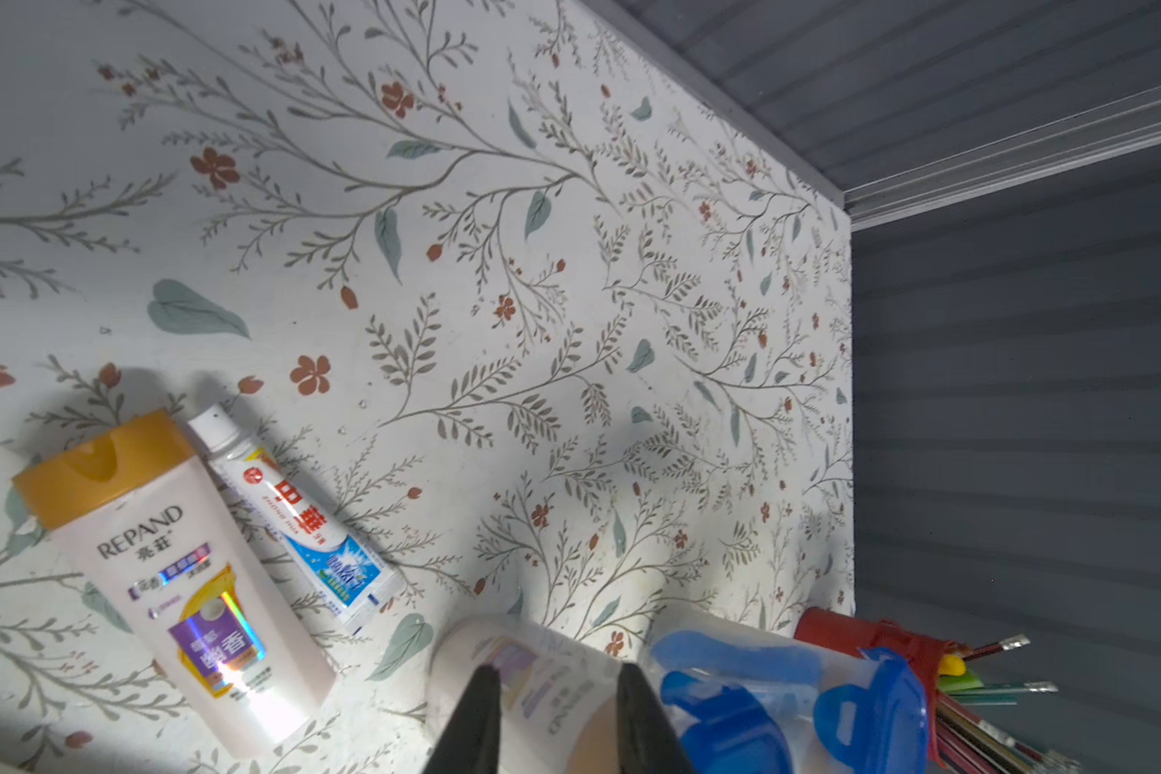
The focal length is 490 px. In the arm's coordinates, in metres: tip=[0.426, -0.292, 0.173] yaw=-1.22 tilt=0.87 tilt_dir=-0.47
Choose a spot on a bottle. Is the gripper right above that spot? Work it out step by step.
Bottle: pixel (558, 700)
Where the gripper would land: (327, 564)
Gap right in the picture ≈ 0.059 m
Gap up in the picture ≈ -0.042 m
Picture right, in the arm's axes = (cos(yaw), sin(yaw)) = (cos(-1.22), sin(-1.22)) = (0.344, -0.939)
Picture up, in the arm's axes = (-sin(yaw), cos(yaw)) = (0.939, 0.344)
Move = gap right × picture right + gap up × picture up = 0.059 × (0.344, -0.939) + (-0.042) × (0.939, 0.344) = (-0.019, -0.070) m
Goal = tip + move = (0.426, -0.292) + (-0.019, -0.070) = (0.407, -0.362) m
Distance to move = √((-0.019)² + (-0.070)²) = 0.073 m
Lined up (within 0.02 m)? 0.073 ≥ 0.02, so no
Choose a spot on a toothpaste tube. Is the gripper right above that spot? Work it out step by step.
Toothpaste tube: pixel (302, 525)
Where the gripper would land: (327, 564)
Gap right in the picture ≈ -0.011 m
Gap up in the picture ≈ 0.017 m
Picture right, in the arm's axes = (cos(yaw), sin(yaw)) = (cos(-1.22), sin(-1.22)) = (0.344, -0.939)
Picture up, in the arm's axes = (-sin(yaw), cos(yaw)) = (0.939, 0.344)
Move = gap right × picture right + gap up × picture up = -0.011 × (0.344, -0.939) + 0.017 × (0.939, 0.344) = (0.012, 0.016) m
Goal = tip + move = (0.426, -0.292) + (0.012, 0.016) = (0.438, -0.276) m
Distance to move = √(0.012² + 0.016²) = 0.02000 m
Lined up (within 0.02 m)? 0.02000 ≥ 0.02, so no
